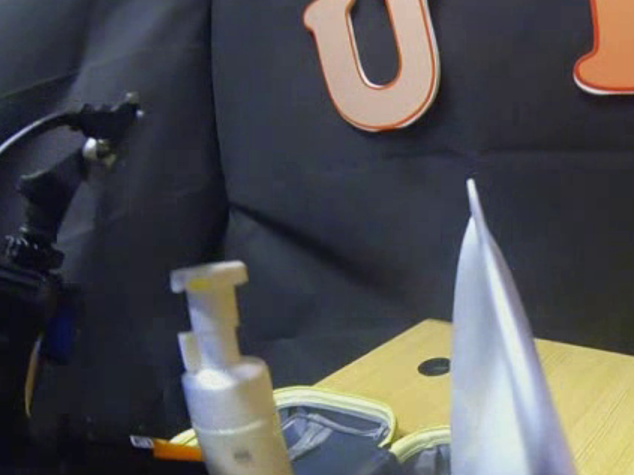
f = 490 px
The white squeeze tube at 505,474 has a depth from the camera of 7 centimeters.
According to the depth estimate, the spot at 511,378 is 8 centimeters from the camera.
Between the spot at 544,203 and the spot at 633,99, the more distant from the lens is the spot at 544,203.
